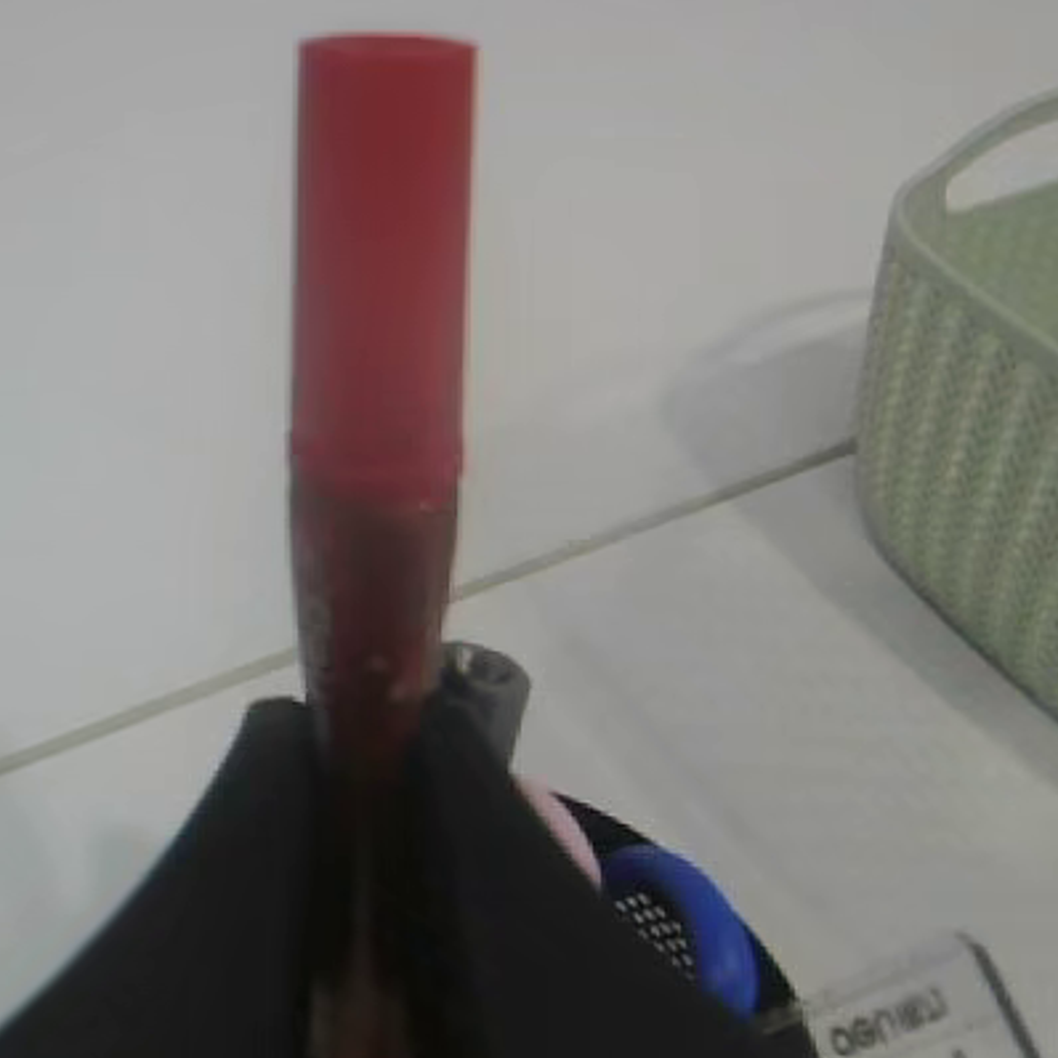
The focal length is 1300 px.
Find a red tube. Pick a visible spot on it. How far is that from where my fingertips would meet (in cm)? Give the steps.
Where the fingertips would meet: pixel (361, 799), depth ≈ 12.0 cm
Red tube: pixel (384, 99), depth ≈ 8.5 cm
Ahead = object depth − fingertip depth = 8.5 − 12.0 = -3.5 cm
Right of the fingertips ≈ 0.1 cm
Down from the fingertips ≈ -5.5 cm
Distance = √(ahead² + right² + down²) = √((-3.5)² + 0.1² + (-5.5)²) = 6.5 cm
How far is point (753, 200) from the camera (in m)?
0.494
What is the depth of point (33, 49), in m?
0.599
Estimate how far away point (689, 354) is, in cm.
41.8
